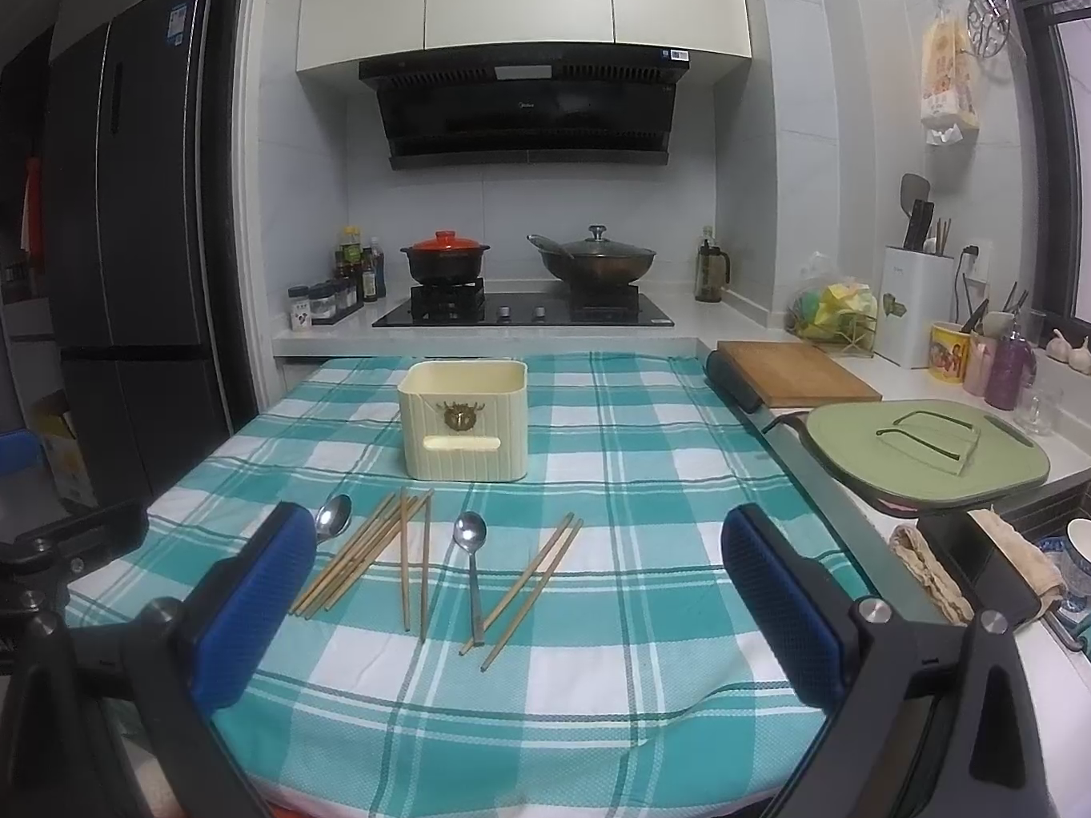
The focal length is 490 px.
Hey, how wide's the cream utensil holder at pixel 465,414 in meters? 0.156
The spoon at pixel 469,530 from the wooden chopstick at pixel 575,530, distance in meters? 0.117
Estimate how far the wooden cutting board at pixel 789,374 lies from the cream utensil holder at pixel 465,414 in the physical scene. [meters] 0.546
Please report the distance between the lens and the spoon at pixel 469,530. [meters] 0.497
